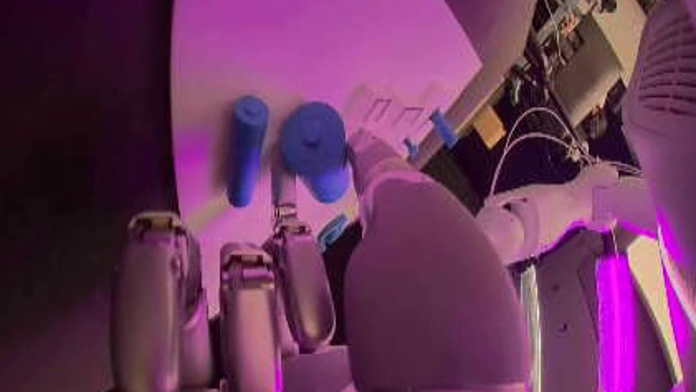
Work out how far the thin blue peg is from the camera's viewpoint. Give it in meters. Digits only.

0.082

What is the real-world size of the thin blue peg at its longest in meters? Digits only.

0.047

